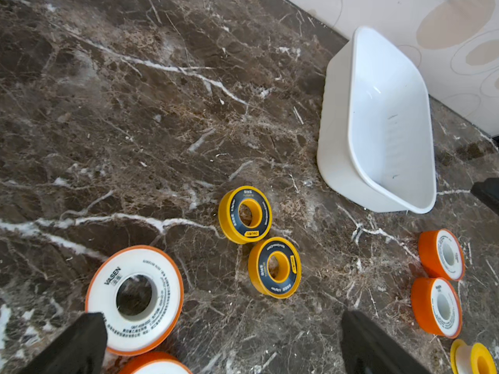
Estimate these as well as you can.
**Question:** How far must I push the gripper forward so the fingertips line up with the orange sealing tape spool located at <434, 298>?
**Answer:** 0.180 meters along the approach axis.

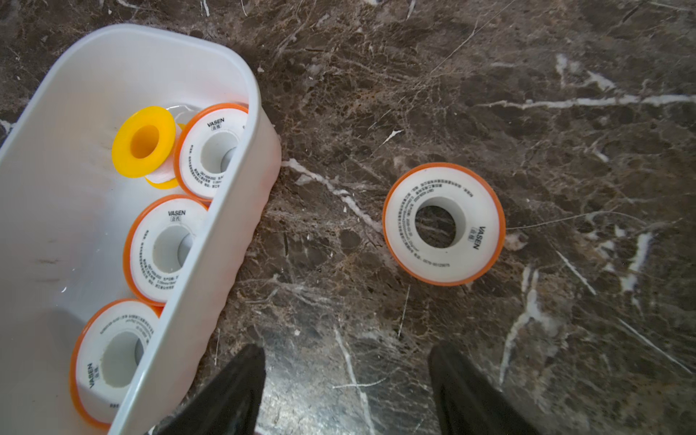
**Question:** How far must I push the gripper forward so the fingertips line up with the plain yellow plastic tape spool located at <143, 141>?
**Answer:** 0.139 meters along the approach axis.

